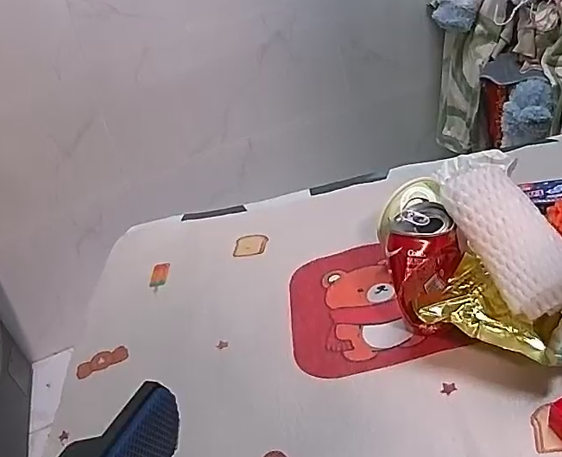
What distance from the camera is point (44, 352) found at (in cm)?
140.0

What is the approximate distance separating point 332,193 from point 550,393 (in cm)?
41.9

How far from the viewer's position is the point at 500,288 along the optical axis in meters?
0.36

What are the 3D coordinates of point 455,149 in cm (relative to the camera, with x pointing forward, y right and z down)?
(134.2, 45.7, -21.0)

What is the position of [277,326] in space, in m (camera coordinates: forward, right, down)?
(0.500, -0.005, 0.093)

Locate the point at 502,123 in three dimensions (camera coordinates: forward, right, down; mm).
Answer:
(1036, 460, -224)

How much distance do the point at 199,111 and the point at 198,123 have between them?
0.03 m

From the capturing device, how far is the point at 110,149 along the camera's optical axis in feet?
4.03

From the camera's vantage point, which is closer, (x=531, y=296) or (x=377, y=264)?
(x=531, y=296)

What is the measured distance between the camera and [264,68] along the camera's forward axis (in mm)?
1246

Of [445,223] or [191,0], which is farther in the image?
[191,0]

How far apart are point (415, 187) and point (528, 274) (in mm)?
169

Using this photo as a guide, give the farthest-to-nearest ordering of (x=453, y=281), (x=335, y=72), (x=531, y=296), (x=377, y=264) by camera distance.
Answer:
(x=335, y=72), (x=377, y=264), (x=453, y=281), (x=531, y=296)

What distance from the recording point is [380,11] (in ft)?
4.09

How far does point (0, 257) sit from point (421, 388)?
1218 millimetres

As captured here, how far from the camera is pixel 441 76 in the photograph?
1.37 m

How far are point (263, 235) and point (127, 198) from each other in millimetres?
739

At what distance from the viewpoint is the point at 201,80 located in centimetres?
121.9

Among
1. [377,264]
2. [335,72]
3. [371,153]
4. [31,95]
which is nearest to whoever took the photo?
[377,264]

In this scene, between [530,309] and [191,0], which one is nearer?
[530,309]

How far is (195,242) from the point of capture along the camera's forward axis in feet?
2.22

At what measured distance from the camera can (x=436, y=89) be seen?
1379 millimetres

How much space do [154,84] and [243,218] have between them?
64.0 centimetres
